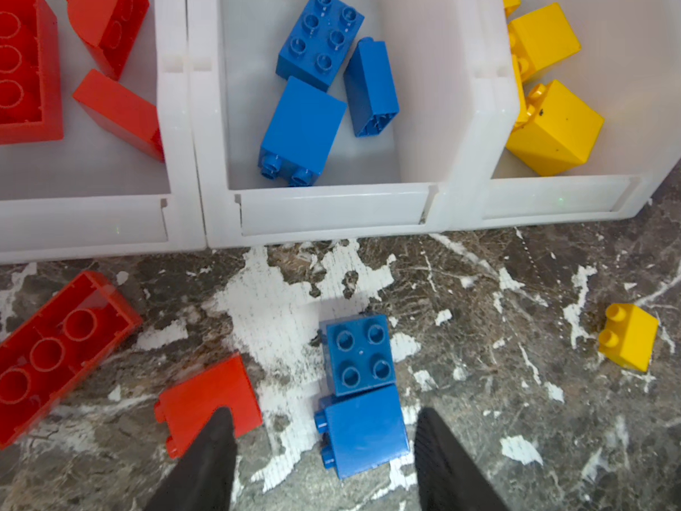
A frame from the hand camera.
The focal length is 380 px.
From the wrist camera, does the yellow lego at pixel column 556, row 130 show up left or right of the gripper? right
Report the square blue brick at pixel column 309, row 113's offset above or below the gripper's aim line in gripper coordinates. 4.4 cm up
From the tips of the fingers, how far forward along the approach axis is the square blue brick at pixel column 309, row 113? 12.7 cm
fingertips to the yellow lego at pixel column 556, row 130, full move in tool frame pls 13.6 cm right, 3.0 cm up and 15.0 cm forward
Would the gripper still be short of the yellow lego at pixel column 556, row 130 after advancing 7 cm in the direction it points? yes
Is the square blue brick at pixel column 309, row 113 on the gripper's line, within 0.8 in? no
